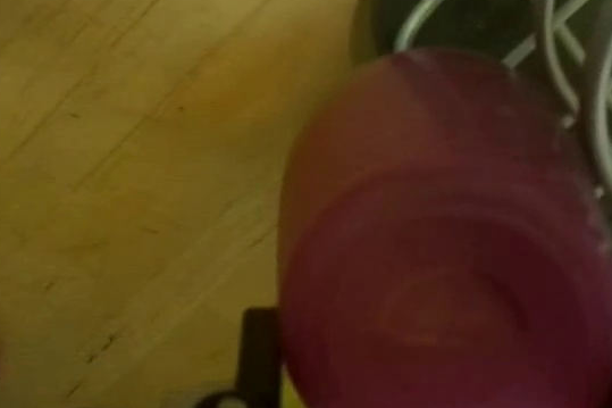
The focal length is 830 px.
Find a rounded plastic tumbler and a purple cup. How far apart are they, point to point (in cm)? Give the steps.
Rounded plastic tumbler: pixel (449, 298), depth ≈ 14.0 cm
Purple cup: pixel (449, 252), depth ≈ 13.7 cm
Gap across the image ≈ 0.8 cm
Depth gap = 14.0 - 13.7 = 0.3 cm
Distance = sqrt(gap across the image^2 + depth gap^2) = sqrt(0.8^2 + 0.3^2) = 0.9 cm
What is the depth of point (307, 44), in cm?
26.5
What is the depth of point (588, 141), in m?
0.16
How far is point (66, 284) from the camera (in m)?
0.30
